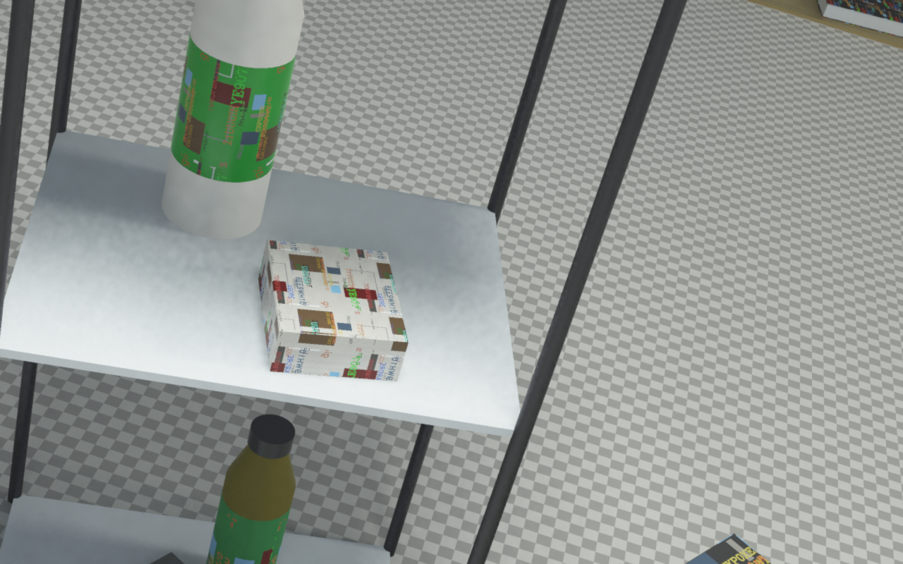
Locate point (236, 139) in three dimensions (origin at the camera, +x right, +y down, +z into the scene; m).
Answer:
(-0.121, -0.080, 0.882)

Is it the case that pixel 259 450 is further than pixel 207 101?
Yes

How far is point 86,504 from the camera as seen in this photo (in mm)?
1156

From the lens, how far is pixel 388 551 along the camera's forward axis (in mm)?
1193

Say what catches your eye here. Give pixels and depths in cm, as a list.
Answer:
- box [331, 311]: 84.0 cm

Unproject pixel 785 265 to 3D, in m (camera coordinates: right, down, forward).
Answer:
(0.362, -0.018, 1.703)

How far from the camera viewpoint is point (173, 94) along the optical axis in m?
1.680

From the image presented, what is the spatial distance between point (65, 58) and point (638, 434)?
66.1 centimetres

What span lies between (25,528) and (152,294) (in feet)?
1.120

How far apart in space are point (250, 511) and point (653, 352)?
566 mm

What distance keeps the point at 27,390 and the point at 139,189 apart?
22.2 cm

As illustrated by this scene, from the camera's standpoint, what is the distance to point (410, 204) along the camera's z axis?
1.003 m

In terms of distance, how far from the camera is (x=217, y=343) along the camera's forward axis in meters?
0.841

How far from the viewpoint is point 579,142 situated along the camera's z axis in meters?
1.817

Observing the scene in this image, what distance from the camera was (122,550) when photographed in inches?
44.40

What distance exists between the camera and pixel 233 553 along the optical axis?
3.530 ft

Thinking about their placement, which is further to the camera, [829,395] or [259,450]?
[829,395]

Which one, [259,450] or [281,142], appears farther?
[281,142]
